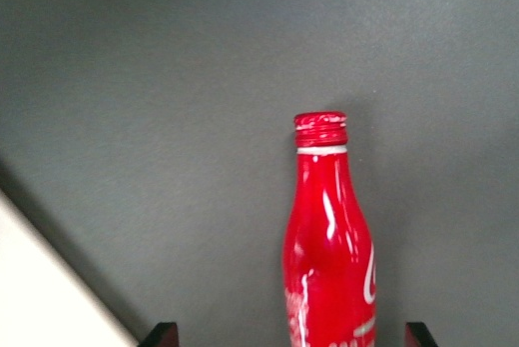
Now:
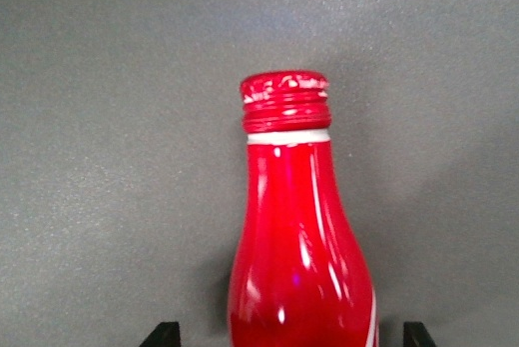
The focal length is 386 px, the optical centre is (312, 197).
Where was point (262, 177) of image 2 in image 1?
[306, 173]
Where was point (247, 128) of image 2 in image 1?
[297, 144]
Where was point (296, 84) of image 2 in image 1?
[328, 120]
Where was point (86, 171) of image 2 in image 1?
[190, 168]
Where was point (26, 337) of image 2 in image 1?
[147, 276]
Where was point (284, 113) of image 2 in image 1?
[320, 136]
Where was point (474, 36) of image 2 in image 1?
[443, 83]
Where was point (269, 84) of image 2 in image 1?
[312, 120]
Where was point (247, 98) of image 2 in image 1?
[298, 127]
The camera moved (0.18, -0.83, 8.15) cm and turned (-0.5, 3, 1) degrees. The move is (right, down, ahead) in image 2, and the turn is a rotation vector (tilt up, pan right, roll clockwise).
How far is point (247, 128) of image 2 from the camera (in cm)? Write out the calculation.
Match in image 1: (297, 144)
Lens distortion: small
Corrected for the turn = (297, 144) rotated by (0.5, -3, -1) degrees = (276, 141)
Shift in x = 276 - 247 = 29 px
Pixels from centre = 276 - 312 = -36 px
Depth = (focal length * move right - pixels from centre * move ahead) / shift = (386 * 0.18 - (-36) * 8.15) / 29 = (69.48 - (-293.4)) / 29 = 362.88 / 29 = 12.5 cm
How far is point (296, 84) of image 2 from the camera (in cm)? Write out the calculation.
Match in image 1: (328, 120)
Lens distortion: small
Corrected for the turn = (328, 120) rotated by (0.5, -3, -1) degrees = (306, 116)
Shift in y = 116 - 84 = 32 px
Pixels from centre = 116 - 197 = -81 px
Depth = (focal length * move down - pixels from centre * move ahead) / shift = (386 * (-0.83) - (-81) * 8.15) / 32 = (-320.38 - (-660.15)) / 32 = 339.77 / 32 = 10.6 cm
